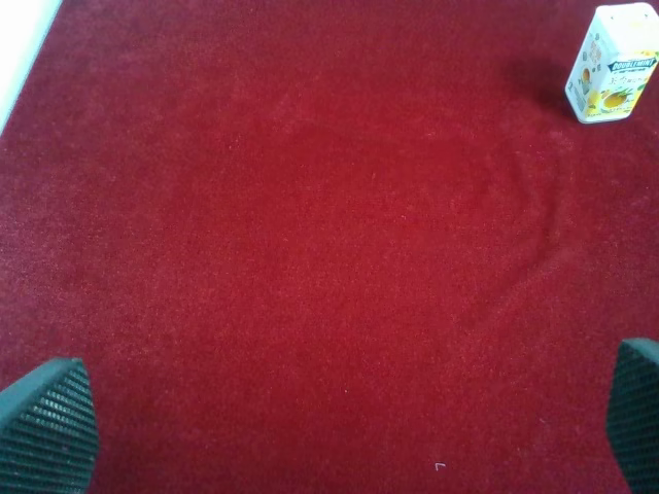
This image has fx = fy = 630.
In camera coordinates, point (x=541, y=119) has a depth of 49.4 cm.
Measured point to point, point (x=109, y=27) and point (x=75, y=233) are 21.4 cm apart.
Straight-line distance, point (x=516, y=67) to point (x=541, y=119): 6.0 cm.
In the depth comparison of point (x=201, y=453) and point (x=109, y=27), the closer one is point (x=201, y=453).
